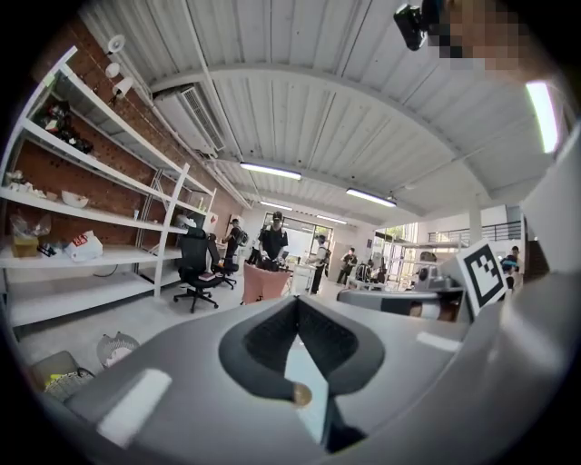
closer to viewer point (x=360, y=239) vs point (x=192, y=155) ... Point (x=192, y=155)
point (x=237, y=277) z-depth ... 353 cm
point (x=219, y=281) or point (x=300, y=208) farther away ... Point (x=300, y=208)
